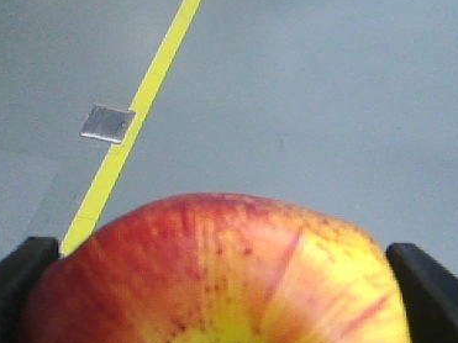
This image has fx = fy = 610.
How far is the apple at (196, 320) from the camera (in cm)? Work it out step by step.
Actual size ≈ 6.3 cm
Edge pixels: (20, 320), (405, 320)
Apparent size = 405 - 20 = 385 px
Distance from the camera = focal length * actual size / apparent size = 610 * 6.3 / 385 = 10.0 cm
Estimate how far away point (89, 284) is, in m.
0.097
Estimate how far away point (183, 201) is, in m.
0.107
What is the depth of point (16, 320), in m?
0.099
